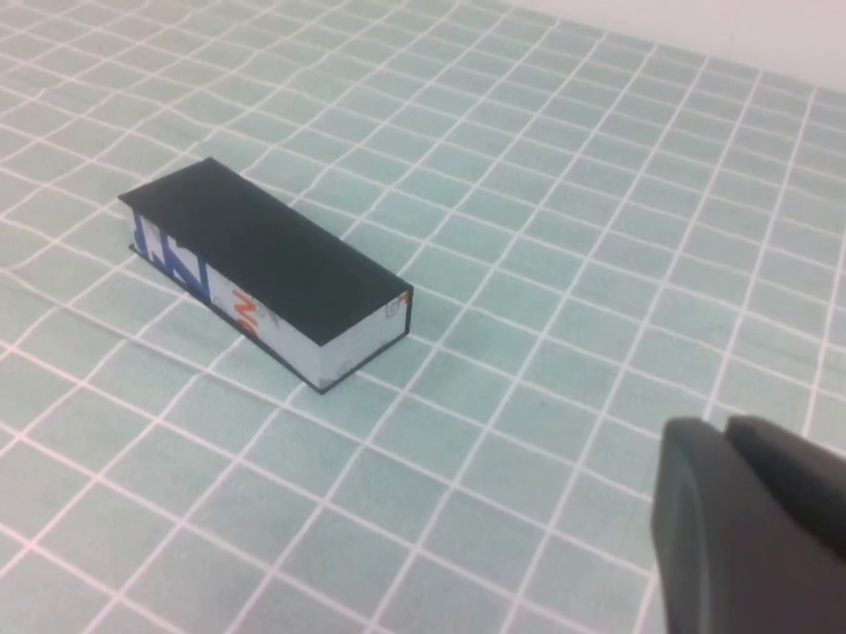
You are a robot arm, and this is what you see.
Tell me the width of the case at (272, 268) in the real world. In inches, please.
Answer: 2.9
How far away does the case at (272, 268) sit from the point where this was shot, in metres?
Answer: 0.428
